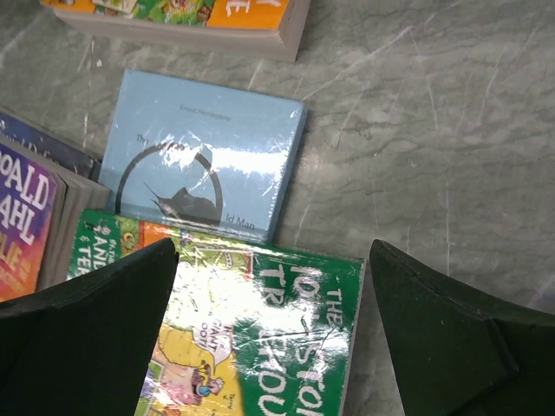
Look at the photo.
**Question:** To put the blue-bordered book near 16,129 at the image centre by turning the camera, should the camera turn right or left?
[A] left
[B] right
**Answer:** A

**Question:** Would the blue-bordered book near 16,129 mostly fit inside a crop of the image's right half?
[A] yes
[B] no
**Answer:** B

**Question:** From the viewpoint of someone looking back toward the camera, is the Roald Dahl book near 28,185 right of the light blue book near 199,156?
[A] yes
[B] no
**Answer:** A

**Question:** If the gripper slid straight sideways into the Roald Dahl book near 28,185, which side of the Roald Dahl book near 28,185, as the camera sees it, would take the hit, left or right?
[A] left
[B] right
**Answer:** B

